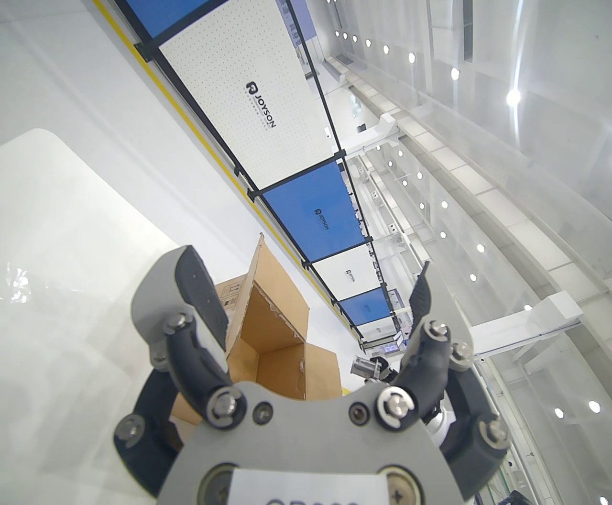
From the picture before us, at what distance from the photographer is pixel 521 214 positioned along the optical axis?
4.655 m

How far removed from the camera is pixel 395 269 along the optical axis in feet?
22.722

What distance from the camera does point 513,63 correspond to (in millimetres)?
3445

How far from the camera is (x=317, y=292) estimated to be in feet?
12.783

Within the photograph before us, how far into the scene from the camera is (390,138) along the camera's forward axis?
680.5cm

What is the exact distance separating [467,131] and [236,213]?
588.3 cm

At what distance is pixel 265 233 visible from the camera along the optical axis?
2.677 meters

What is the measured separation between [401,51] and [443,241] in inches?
217.22

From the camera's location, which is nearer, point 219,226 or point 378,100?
point 219,226

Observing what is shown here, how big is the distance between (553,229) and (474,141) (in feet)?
8.306

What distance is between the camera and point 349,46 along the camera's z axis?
816.1 centimetres

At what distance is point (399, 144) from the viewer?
6949 millimetres

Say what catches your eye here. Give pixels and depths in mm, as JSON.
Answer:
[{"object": "high ceiling", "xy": [477, 158], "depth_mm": 5233}]

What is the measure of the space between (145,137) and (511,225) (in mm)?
6213

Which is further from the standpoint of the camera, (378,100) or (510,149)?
(378,100)

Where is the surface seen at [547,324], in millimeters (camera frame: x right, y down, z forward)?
(4601, 1413, 4106)

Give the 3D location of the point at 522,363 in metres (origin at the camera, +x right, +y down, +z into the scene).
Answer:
(5.409, 2.851, 5.449)

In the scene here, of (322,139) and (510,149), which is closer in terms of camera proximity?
(322,139)
